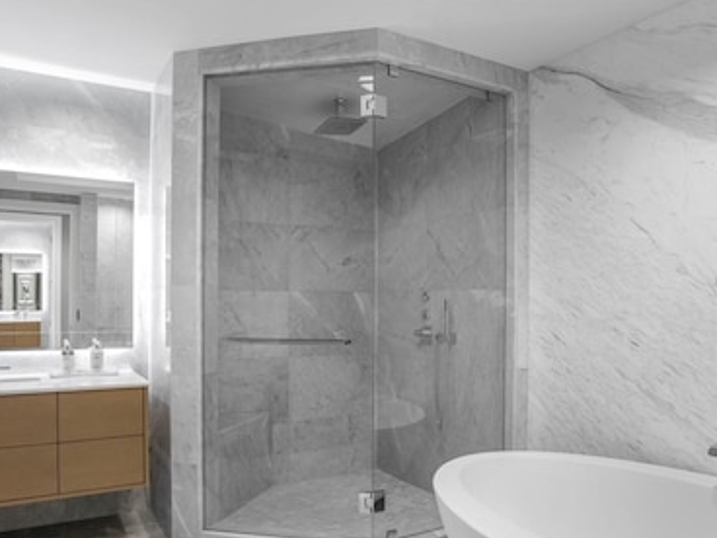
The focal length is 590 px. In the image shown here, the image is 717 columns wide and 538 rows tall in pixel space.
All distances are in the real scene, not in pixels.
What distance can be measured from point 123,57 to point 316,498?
2460mm

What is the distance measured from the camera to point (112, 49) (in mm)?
2897

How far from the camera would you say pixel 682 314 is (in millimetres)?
2284

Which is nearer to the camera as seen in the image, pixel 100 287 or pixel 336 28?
pixel 336 28

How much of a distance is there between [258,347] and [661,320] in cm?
201

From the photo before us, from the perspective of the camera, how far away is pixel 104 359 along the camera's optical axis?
10.6 ft

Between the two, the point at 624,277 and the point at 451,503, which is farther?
the point at 624,277

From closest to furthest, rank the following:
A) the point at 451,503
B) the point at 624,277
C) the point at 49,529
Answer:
the point at 451,503 → the point at 624,277 → the point at 49,529

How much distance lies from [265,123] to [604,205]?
5.69ft

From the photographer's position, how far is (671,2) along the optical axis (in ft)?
7.70

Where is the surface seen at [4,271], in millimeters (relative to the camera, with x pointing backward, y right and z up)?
(-3035, -1815, -21)

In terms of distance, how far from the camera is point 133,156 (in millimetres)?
3398

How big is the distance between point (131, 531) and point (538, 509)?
6.74 ft

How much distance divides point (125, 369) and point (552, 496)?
235cm

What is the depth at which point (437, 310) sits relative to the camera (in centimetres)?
311

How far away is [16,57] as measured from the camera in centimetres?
300

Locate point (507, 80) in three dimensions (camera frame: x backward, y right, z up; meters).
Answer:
(-3.02, 0.75, 0.94)

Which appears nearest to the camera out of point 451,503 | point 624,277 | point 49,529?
point 451,503

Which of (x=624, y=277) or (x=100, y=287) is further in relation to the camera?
(x=100, y=287)

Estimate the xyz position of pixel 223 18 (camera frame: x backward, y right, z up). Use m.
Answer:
(-2.58, -0.57, 1.06)

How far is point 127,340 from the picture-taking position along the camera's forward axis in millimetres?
3322

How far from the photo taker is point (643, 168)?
2.46m

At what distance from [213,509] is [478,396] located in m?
1.46
